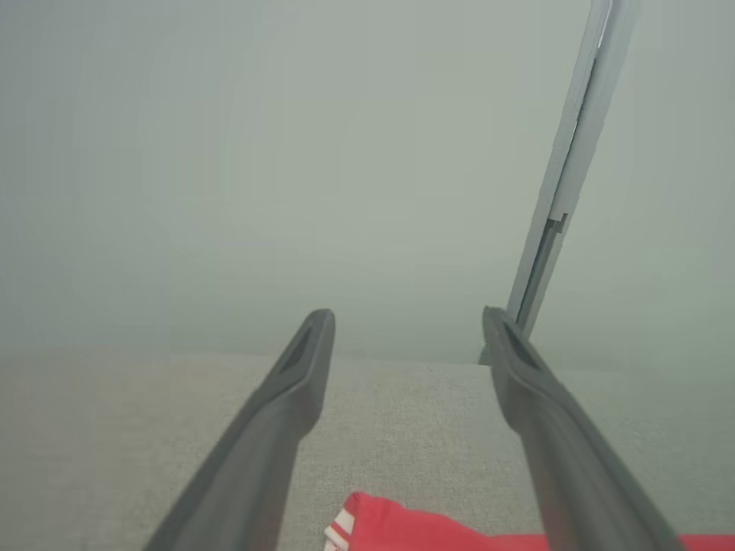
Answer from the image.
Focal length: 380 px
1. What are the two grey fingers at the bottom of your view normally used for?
Grasping and holding objects
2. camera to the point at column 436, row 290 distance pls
65.9 cm
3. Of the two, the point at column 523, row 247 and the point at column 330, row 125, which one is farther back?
the point at column 523, row 247
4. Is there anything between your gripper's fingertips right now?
No, the fingers are open and nothing is held between their tips.
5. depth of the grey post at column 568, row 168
60.9 cm
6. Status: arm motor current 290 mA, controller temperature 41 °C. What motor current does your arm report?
290 mA
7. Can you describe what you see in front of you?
I see my two grey gripper fingers over a plain greyish surface, with a pale, plain background behind it. A piece of red fabric with a white-striped edge lies at the bottom of the view. A slanted grey post rises on the right.
